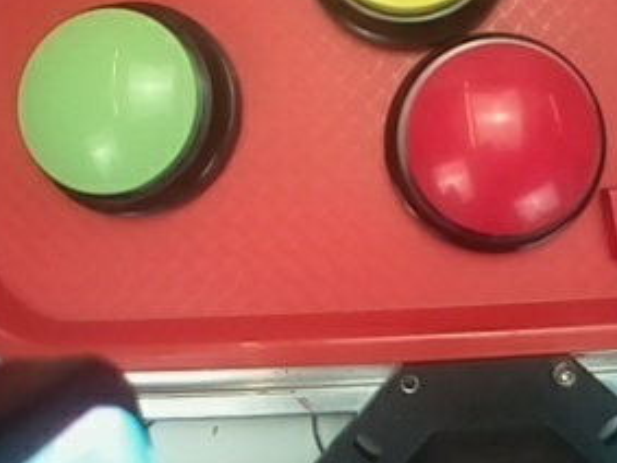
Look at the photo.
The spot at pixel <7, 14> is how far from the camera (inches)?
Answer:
approx. 12.3 inches
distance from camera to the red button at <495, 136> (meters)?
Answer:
approx. 0.257 meters
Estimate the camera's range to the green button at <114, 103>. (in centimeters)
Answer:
approx. 26.3 centimeters
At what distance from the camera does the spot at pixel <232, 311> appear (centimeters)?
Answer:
approx. 30.3 centimeters
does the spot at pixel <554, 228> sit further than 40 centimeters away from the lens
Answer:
nope
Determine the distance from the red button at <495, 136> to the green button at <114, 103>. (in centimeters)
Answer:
approx. 13.7 centimeters
